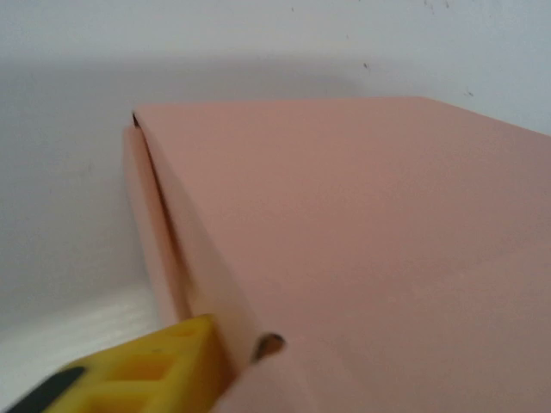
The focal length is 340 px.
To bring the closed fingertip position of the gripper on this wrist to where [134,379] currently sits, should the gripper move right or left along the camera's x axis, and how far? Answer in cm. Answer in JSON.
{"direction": "left", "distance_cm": 2.9}

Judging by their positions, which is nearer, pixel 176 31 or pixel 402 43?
pixel 176 31

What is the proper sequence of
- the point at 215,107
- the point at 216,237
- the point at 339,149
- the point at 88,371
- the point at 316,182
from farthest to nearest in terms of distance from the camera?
the point at 215,107 > the point at 339,149 > the point at 316,182 > the point at 216,237 > the point at 88,371

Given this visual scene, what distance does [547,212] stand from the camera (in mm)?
111

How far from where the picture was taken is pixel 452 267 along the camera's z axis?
3.60 inches

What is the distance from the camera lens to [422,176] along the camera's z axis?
0.418ft

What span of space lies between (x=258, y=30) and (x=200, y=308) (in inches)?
5.58

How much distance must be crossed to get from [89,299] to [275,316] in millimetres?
90

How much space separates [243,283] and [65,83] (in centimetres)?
11.2

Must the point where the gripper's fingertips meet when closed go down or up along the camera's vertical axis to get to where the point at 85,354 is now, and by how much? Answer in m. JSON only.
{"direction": "down", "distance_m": 0.022}

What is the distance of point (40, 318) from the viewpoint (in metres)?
0.122

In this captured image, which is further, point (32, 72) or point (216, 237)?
point (32, 72)

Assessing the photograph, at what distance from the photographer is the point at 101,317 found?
13.1 centimetres

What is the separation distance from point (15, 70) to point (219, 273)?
0.113 m

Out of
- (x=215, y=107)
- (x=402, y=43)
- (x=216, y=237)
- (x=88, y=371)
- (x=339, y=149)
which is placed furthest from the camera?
(x=402, y=43)

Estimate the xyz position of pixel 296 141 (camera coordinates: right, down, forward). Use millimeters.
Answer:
(10, -27, 140)

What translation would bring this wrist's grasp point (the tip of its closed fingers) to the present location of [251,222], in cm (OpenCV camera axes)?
(-0.8, -3.0, 0.6)

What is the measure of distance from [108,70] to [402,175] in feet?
0.415

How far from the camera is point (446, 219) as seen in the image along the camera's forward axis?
0.108 metres

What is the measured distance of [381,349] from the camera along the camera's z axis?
2.68 inches

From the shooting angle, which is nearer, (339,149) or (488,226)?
(488,226)

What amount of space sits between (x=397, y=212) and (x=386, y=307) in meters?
0.040

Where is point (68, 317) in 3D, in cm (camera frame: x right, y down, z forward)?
(-7.7, 4.2, 12.6)

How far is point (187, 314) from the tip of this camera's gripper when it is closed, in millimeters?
39

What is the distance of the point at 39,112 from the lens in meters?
0.127

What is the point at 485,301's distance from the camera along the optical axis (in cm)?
8.1

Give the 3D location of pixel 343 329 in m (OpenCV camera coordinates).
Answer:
(0.015, 0.027, 0.074)
